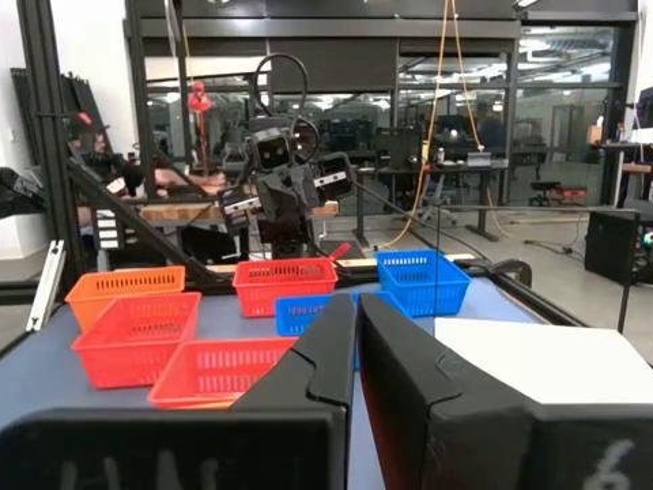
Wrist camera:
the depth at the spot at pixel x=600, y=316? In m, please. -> Roughly 2.408m
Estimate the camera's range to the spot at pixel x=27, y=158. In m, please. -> Roughly 3.727m
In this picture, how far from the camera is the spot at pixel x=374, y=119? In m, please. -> Roughly 4.386m
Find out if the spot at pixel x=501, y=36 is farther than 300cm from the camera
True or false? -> True
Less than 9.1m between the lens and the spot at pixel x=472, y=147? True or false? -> True
